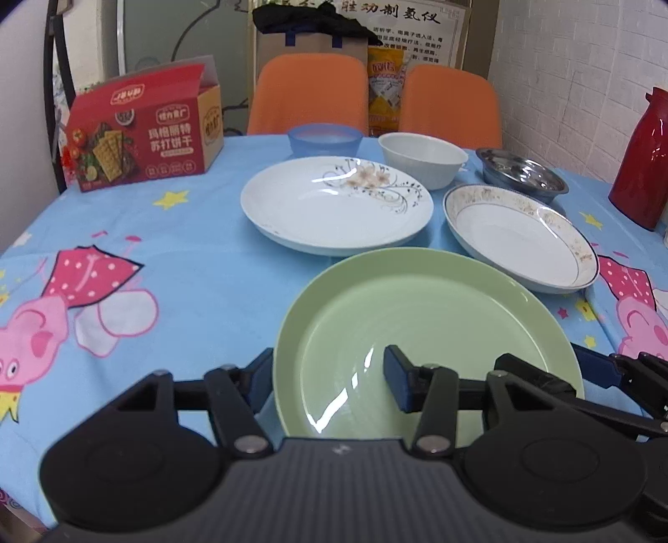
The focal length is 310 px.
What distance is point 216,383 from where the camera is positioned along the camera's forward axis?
3.43 inches

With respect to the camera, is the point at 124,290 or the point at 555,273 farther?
the point at 555,273

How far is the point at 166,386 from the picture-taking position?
0.081 metres

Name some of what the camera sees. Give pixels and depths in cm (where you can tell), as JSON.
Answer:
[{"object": "red cracker box", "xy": [141, 133], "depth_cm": 31.1}, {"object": "white bowl", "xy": [422, 158]}, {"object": "steel bowl", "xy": [521, 173], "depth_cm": 39.2}, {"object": "blue plastic bowl", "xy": [323, 139]}, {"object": "white flower-pattern plate", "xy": [334, 205], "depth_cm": 31.3}, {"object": "red thermos", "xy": [643, 158]}]

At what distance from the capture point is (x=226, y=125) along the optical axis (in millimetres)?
1318

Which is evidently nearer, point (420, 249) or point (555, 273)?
point (420, 249)

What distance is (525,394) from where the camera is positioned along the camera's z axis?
3.21 inches

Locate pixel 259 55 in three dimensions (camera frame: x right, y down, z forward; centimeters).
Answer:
(-32.5, -85.0, 93.7)

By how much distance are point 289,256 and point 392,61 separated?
123.2cm

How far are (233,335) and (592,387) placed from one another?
25.7 cm

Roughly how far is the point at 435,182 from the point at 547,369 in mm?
250

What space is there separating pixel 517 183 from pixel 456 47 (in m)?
1.202

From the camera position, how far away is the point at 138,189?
1.111 ft

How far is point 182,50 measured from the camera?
1018 millimetres

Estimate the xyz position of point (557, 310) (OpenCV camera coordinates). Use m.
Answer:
(0.182, 0.028, 0.220)

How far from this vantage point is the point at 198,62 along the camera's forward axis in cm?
32.9

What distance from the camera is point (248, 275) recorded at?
0.230 m
